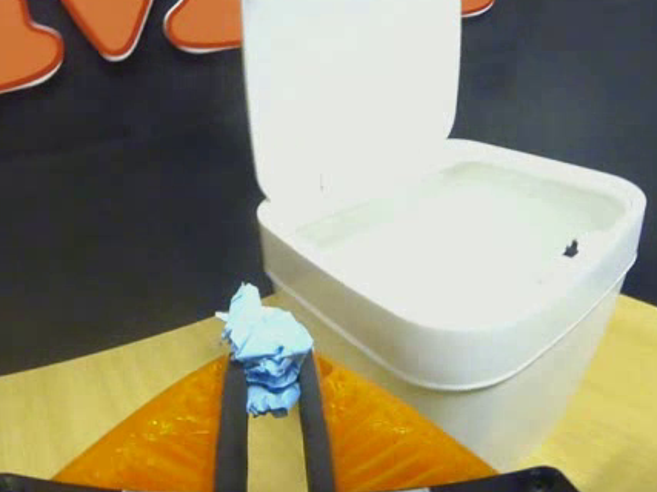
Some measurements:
Between the small crumpled blue paper seen at (265, 340) and the point at (346, 486), the object deeper in the scene is the small crumpled blue paper seen at (265, 340).
Relative to the camera, the point at (171, 491) sits at a depth of 3.1 inches.
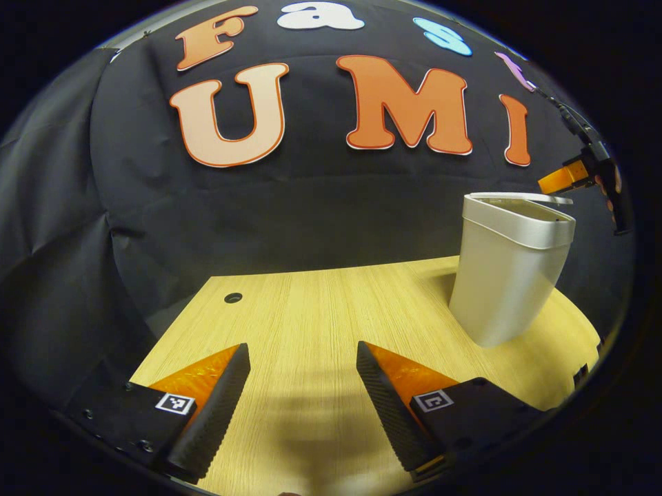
Between the point at (376, 362) and the pale wood-grain table seen at (308, 324), the object deeper in the scene is the pale wood-grain table seen at (308, 324).
Relative to the camera, the point at (263, 154) sits at a depth of 17.6 inches.
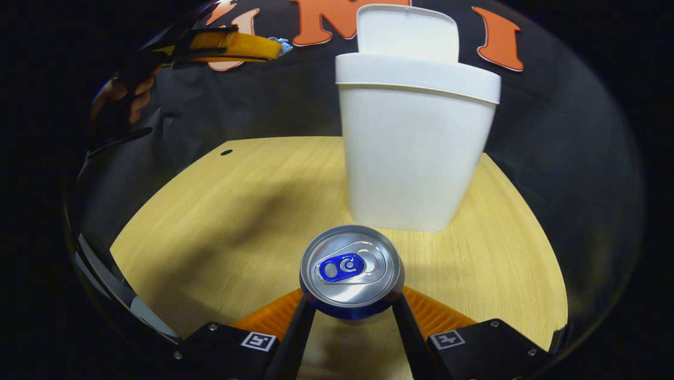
Between the round wooden desk seen at (251, 213) and the blue pop can seen at (350, 271), the object deeper in the scene is the round wooden desk.
Relative to the camera, the point at (456, 91) sits at a depth of 5.4 inches.
